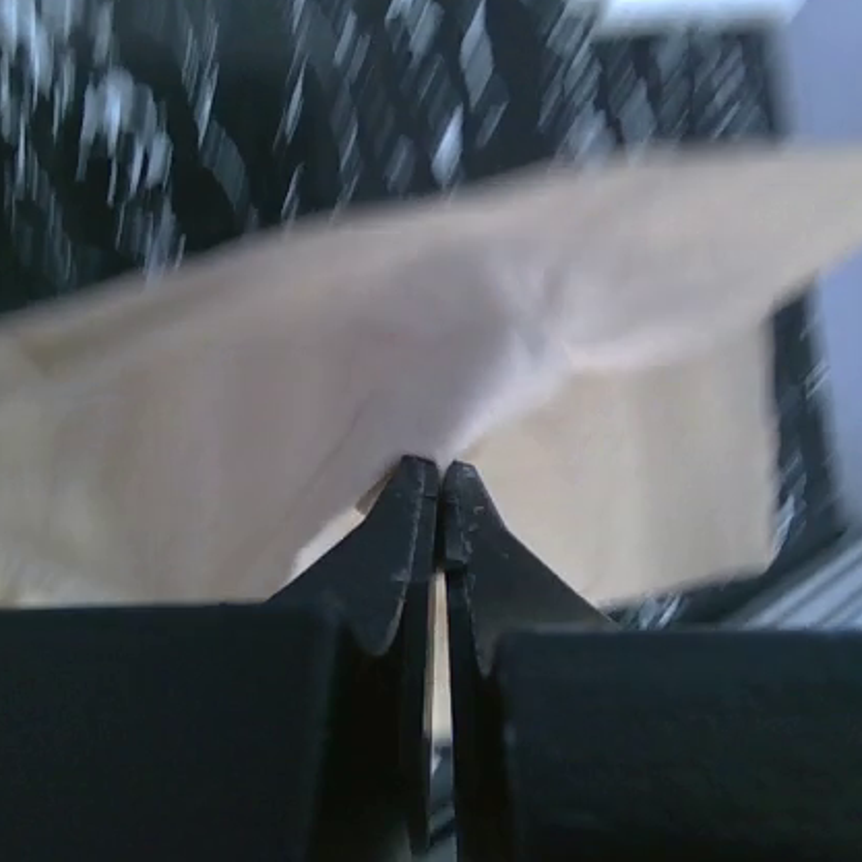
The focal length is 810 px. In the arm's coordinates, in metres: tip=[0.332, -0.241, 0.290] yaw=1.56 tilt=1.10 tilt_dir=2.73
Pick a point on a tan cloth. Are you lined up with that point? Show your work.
Tan cloth: pixel (135, 439)
Where the gripper would land, going straight down: (90, 459)
Offset right in the image ≈ 0.019 m
Offset up in the image ≈ 0.009 m
Image right, in the arm's axes = (cos(yaw), sin(yaw)) = (cos(1.56), sin(1.56)) = (0.011, 1.000)
Image up, in the arm's axes = (-sin(yaw), cos(yaw)) = (-1.000, 0.011)
Move = offset right × image right + offset up × image up = 0.019 × (0.011, 1.000) + 0.009 × (-1.000, 0.011) = (-0.009, 0.019) m
Target = tip + move = (0.332, -0.241) + (-0.009, 0.019) = (0.323, -0.222) m
Distance to move = √((-0.009)² + 0.019²) = 0.021 m
Lined up (within 0.02 m)? 0.021 ≥ 0.02, so no
